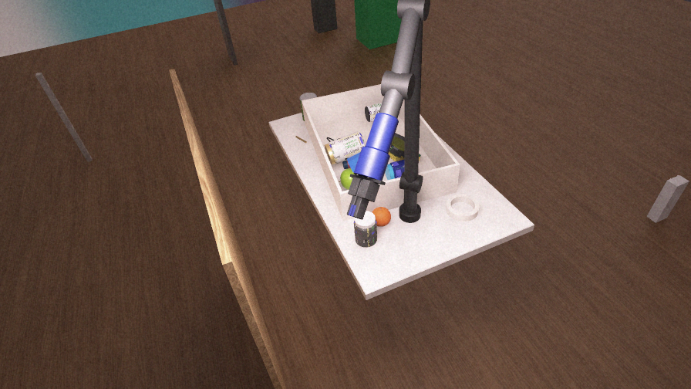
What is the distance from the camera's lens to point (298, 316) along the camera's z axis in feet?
6.701

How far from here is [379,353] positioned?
1.879 meters

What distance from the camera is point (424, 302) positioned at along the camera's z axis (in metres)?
2.048

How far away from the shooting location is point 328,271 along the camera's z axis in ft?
7.308

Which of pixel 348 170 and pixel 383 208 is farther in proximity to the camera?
pixel 348 170

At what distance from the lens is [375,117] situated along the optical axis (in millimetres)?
881

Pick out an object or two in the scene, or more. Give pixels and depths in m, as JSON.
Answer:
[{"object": "jar", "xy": [365, 230], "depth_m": 1.252}]

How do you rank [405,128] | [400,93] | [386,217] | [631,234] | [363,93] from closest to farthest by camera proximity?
[400,93] < [405,128] < [386,217] < [363,93] < [631,234]

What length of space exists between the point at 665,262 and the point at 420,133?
4.895 feet

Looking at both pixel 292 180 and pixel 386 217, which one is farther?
pixel 292 180

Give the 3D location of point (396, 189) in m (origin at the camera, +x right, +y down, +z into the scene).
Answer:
(0.161, -0.016, 1.369)

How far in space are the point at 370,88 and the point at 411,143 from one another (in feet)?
2.296

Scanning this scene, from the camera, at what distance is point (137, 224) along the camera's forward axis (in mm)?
2588

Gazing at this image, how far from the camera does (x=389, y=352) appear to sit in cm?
187.8

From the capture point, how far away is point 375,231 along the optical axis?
4.209 feet

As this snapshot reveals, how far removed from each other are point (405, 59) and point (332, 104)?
0.930 meters

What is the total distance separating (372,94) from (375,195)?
1030mm

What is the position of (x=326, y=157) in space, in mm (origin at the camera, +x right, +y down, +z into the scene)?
(-64, -124, 1456)
